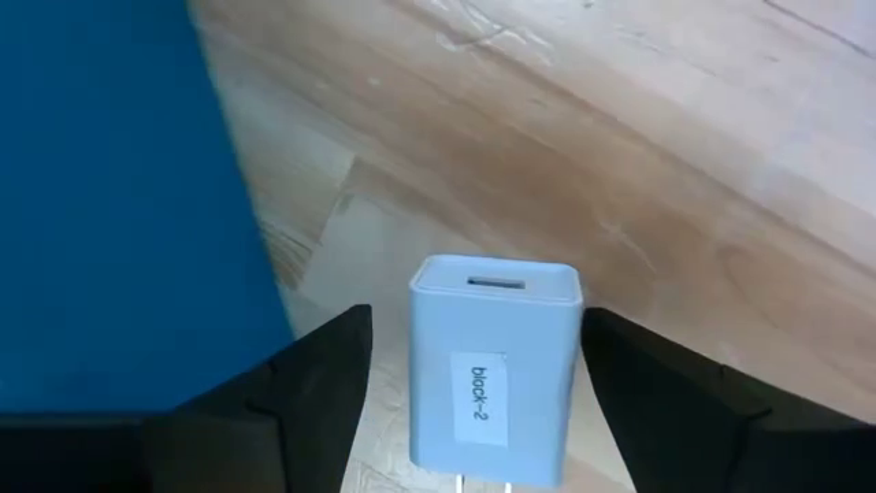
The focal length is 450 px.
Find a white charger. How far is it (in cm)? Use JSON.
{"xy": [497, 307], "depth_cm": 8.5}
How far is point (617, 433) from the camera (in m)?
0.091
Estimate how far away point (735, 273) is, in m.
0.093
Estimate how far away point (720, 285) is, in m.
0.095
